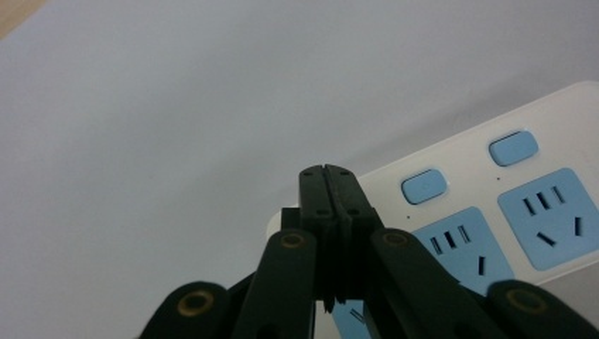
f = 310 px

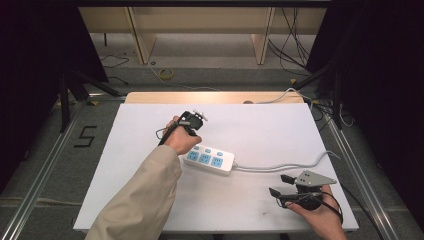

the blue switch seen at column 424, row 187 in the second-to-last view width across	11 millimetres
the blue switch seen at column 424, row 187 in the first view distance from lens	134 millimetres
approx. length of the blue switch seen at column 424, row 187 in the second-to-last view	18 millimetres
